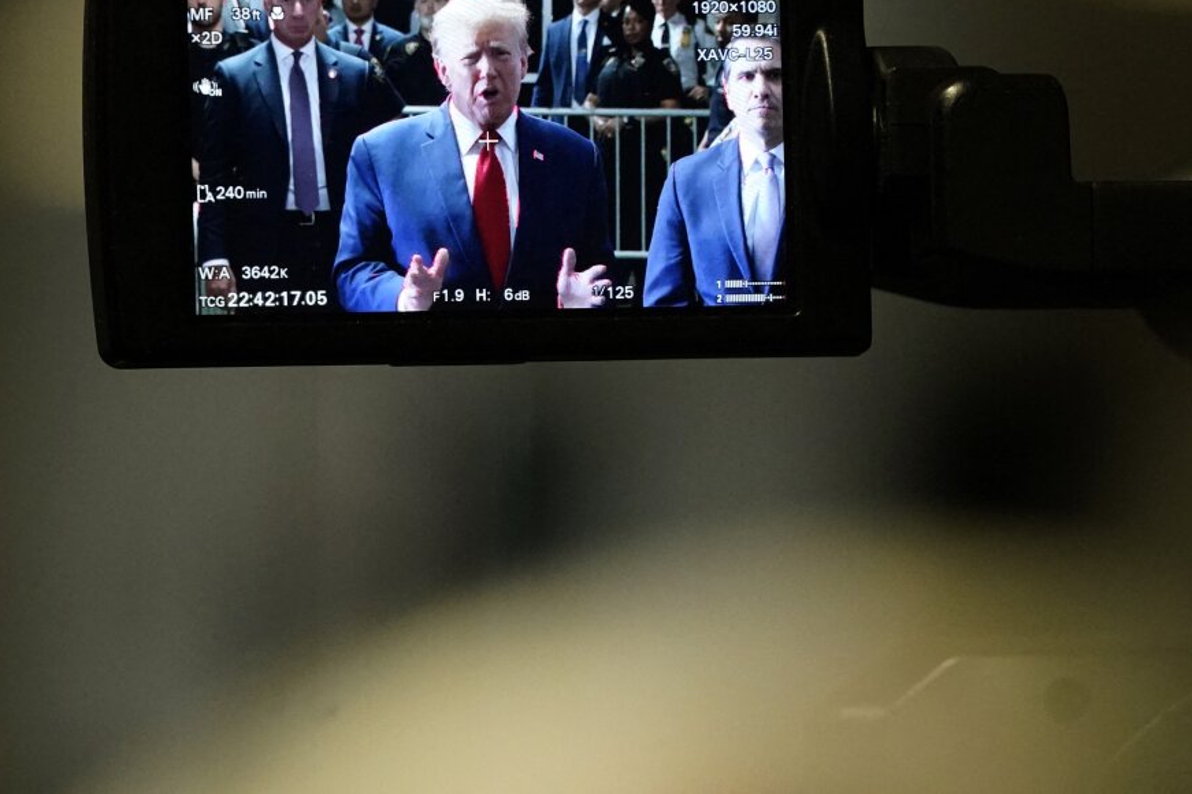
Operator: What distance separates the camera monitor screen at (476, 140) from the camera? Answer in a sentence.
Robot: The distance from the camera to the camera monitor screen at (476, 140) is 0.236 meters.
